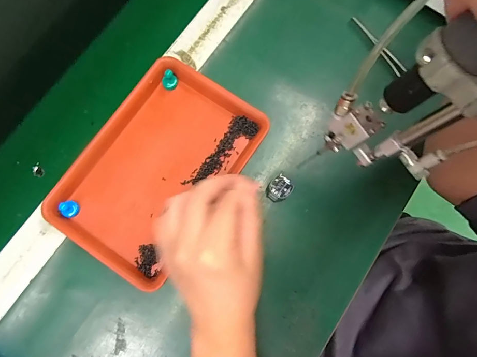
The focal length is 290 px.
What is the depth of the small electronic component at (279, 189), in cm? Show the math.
Edges: (288, 177), (270, 200)
True size ≈ 3.3 cm
Apparent size = sqrt((288 - 270)^2 + (200 - 177)^2) = 29 px
Distance from the camera = focal length * true size / apparent size = 290 * 3.3 / 29 = 33.0 cm
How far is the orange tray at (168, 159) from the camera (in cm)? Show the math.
Edges: (214, 82), (93, 256)
True size ≈ 24.3 cm
Apparent size = sqrt((214 - 93)^2 + (256 - 82)^2) = 212 px
Distance from the camera = focal length * true size / apparent size = 290 * 24.3 / 212 = 33.2 cm
